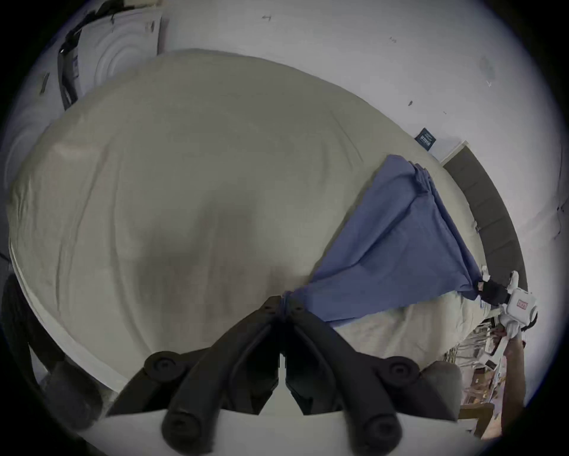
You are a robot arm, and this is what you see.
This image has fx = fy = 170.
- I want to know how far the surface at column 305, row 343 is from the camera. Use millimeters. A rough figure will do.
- approx. 69 millimetres
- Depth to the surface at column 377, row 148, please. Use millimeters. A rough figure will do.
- approx. 349 millimetres
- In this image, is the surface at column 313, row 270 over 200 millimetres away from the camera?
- no
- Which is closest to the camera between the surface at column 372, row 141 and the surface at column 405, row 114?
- the surface at column 372, row 141
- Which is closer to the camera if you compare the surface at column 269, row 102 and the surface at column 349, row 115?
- the surface at column 269, row 102
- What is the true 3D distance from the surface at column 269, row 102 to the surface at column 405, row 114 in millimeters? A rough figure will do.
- approx. 1095 millimetres
